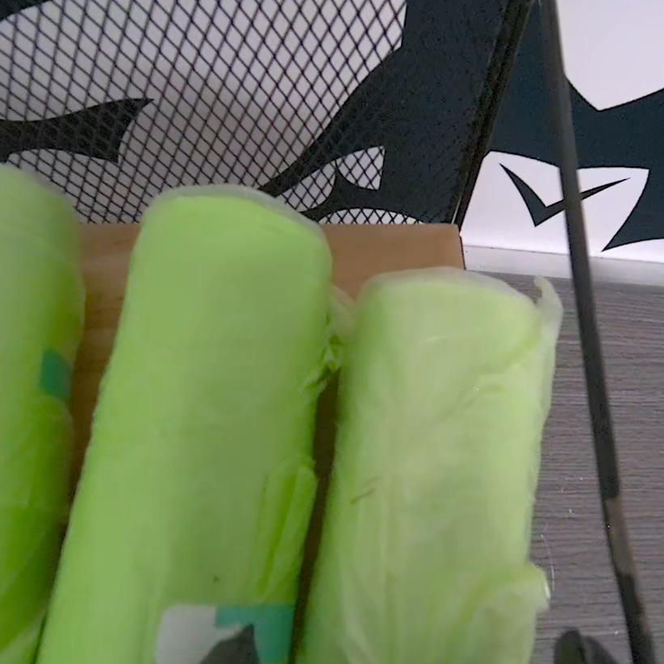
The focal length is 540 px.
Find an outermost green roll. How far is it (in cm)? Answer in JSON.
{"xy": [437, 487], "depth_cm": 10.6}
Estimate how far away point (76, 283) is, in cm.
13.2
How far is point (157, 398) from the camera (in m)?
0.106
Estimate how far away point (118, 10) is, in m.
0.246
